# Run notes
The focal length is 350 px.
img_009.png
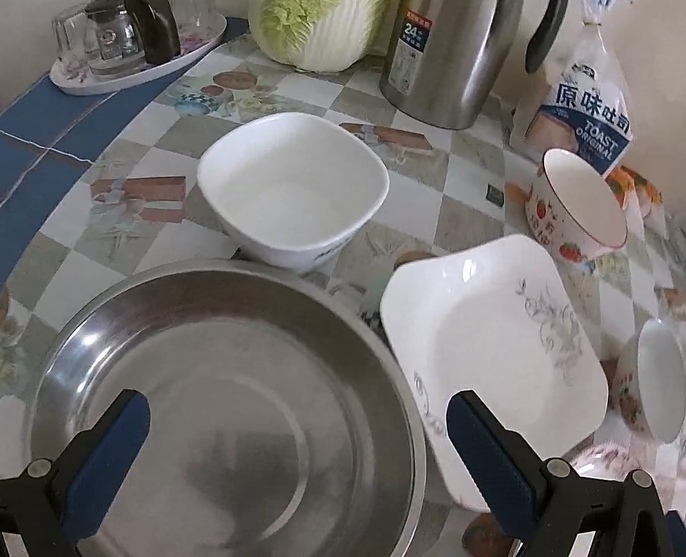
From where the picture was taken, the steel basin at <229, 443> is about 18.5 cm away.
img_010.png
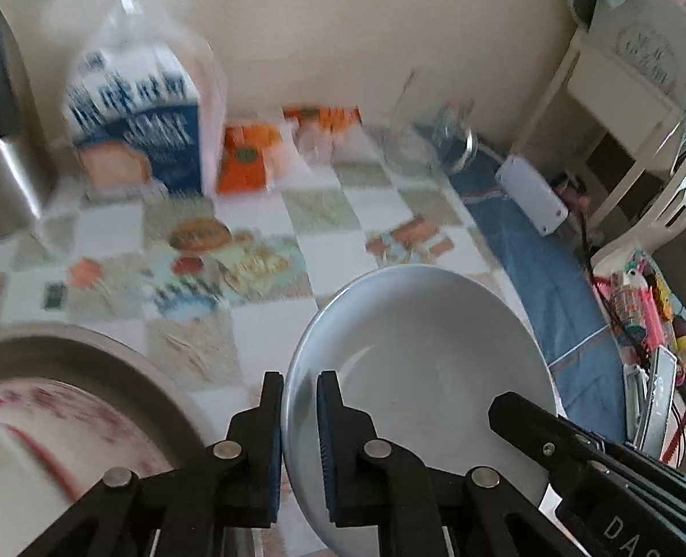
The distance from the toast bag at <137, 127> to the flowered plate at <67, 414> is 20.9 cm.
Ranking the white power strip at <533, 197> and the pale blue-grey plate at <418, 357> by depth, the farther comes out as the white power strip.
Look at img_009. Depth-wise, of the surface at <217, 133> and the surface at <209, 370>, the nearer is the surface at <209, 370>.
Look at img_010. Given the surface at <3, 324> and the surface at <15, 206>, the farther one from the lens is the surface at <15, 206>.
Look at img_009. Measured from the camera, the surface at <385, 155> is 32.0 cm away.
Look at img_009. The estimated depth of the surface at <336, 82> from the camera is 37.4 cm.
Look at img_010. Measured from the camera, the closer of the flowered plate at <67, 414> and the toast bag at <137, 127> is the flowered plate.
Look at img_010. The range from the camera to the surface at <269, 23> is 31.2 cm.
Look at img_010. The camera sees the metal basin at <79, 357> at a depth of 15.1 cm.
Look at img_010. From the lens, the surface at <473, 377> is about 15.7 cm away.
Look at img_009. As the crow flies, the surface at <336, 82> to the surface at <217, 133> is 16.6 cm.
